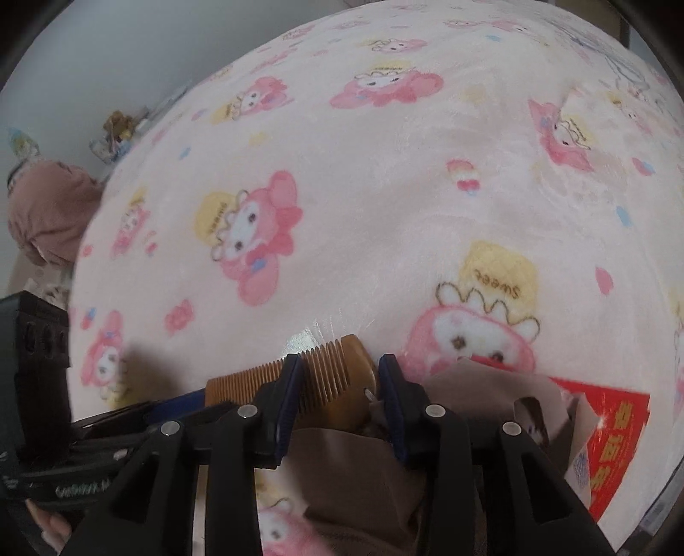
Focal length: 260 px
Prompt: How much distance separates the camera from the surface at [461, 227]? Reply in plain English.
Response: 13 cm.

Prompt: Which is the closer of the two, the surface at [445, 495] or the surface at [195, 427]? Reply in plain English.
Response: The surface at [445, 495] is closer.

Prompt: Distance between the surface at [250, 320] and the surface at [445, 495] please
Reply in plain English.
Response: I'd say 13 cm.

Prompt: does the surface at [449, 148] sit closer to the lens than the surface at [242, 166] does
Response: yep

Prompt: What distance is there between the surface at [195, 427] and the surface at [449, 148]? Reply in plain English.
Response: I'd say 19 cm.

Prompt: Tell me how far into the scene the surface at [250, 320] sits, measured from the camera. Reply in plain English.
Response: Maybe 15 cm.

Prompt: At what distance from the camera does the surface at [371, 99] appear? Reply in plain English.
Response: Roughly 16 cm from the viewpoint.

